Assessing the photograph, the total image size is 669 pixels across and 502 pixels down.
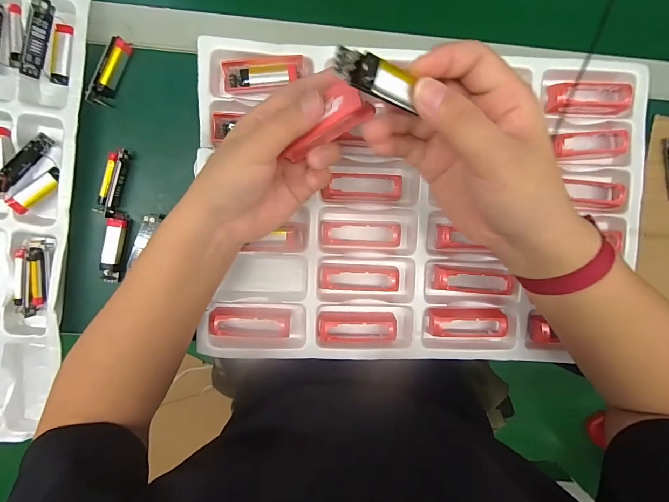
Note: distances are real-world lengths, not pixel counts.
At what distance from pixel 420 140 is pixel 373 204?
0.120m

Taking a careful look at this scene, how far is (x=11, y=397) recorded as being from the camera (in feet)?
1.233

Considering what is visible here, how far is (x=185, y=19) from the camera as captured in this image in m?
0.378

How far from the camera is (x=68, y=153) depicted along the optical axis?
34.7 centimetres

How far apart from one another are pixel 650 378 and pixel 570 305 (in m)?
0.080

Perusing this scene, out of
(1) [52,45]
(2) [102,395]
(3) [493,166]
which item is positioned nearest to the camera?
(3) [493,166]

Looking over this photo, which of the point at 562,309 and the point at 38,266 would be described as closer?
the point at 562,309

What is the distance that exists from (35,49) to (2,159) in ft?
0.359

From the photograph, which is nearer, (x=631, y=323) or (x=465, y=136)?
(x=465, y=136)

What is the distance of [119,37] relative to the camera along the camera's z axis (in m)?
0.354

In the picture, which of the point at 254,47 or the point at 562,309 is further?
the point at 254,47

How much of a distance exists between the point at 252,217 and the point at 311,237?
9.3cm

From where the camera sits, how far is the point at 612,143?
387 millimetres

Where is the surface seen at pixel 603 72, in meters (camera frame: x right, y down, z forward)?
(0.295, -0.195, 0.395)

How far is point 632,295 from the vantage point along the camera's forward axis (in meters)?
0.267

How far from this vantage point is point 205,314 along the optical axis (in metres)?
0.362

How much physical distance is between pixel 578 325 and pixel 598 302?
25 mm

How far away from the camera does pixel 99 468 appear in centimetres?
25.7

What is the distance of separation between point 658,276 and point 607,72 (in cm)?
26.1

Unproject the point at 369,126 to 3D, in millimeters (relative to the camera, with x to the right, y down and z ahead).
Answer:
(22, -78, 226)

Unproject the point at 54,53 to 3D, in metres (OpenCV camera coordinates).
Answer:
(-0.273, -0.193, 0.351)

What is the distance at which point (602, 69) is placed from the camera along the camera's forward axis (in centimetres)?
39.6

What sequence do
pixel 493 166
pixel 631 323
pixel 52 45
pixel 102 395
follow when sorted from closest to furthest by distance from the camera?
pixel 493 166 < pixel 631 323 < pixel 102 395 < pixel 52 45
